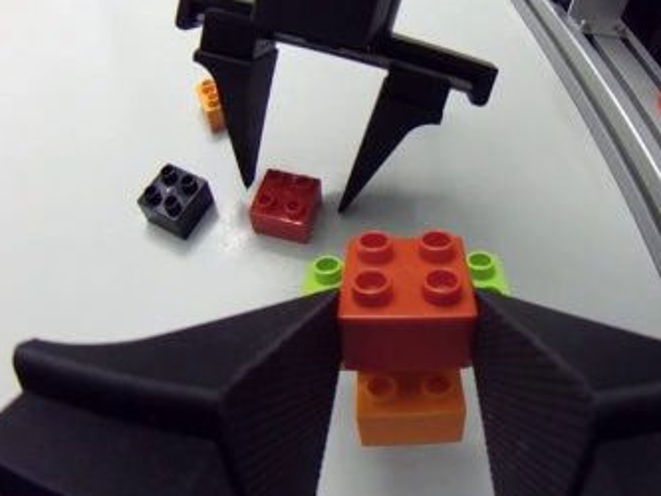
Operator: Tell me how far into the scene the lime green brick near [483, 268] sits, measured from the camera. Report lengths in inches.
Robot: 4.9 in
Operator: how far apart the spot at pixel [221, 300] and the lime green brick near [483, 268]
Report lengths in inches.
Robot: 5.8 in
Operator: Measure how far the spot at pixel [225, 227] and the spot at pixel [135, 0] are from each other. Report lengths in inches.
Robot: 12.4 in
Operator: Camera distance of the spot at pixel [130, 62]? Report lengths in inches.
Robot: 13.2 in
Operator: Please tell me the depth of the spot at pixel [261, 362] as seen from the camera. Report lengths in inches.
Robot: 2.2 in
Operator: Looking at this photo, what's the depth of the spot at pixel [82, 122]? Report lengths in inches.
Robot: 11.9 in
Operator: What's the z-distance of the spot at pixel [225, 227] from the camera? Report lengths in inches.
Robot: 10.0 in
